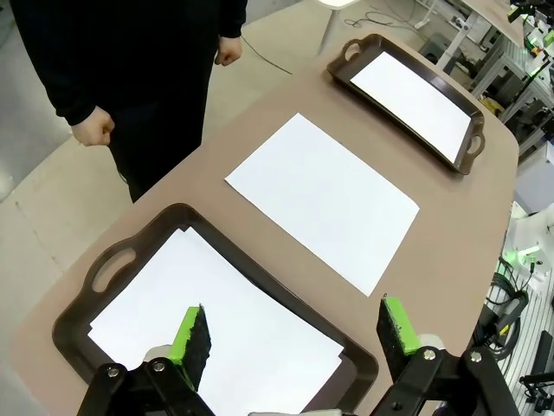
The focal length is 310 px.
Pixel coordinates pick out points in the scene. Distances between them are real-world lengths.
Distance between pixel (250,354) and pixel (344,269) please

Looks like 0.191 meters.

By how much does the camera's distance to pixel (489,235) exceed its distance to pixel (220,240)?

Close to 0.125 meters.

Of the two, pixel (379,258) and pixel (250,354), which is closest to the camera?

That's pixel (250,354).

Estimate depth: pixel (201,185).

Depth: 0.489 meters.

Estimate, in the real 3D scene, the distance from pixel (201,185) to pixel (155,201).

They're about 0.077 meters apart.

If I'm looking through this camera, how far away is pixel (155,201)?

Roughly 0.463 meters from the viewpoint.

